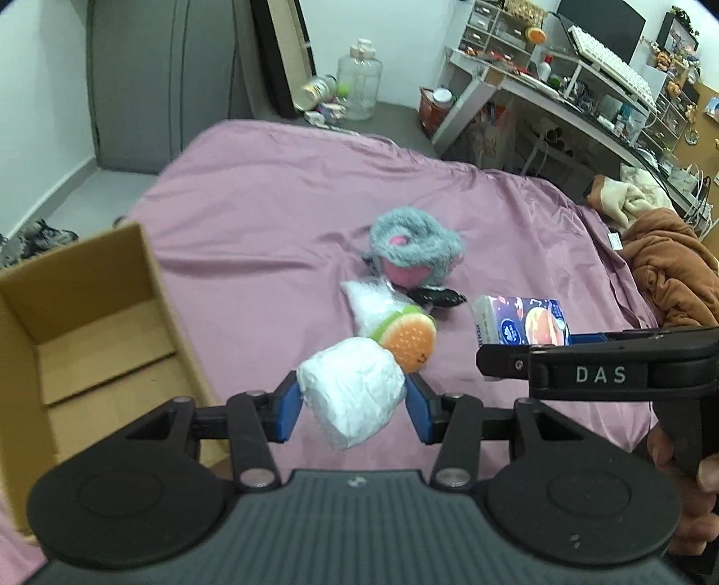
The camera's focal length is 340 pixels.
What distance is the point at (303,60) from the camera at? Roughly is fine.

approx. 868 mm

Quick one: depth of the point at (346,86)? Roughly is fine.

approx. 762 mm

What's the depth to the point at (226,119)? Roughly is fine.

approx. 1046 mm

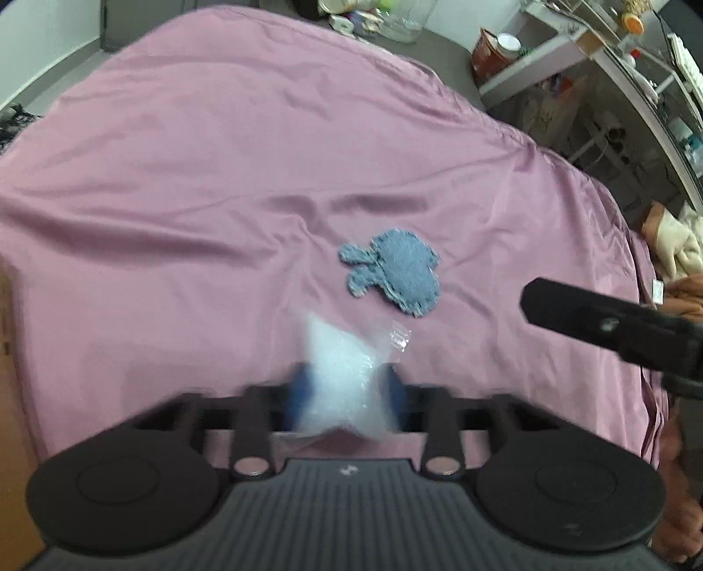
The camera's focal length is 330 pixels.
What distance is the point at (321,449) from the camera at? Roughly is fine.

approx. 154 mm

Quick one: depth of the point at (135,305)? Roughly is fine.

approx. 156 mm

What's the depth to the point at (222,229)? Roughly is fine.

approx. 187 mm

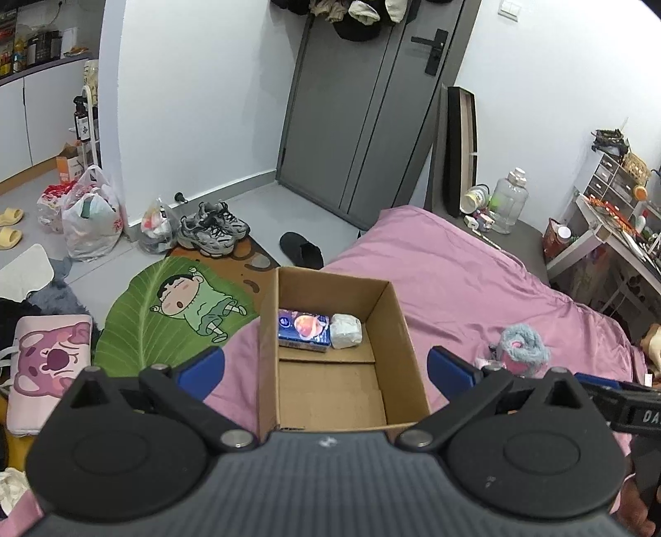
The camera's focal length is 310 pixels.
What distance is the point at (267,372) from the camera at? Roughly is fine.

approx. 301 mm

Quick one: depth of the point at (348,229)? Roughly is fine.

approx. 1539 mm

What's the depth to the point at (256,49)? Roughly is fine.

approx. 1064 mm

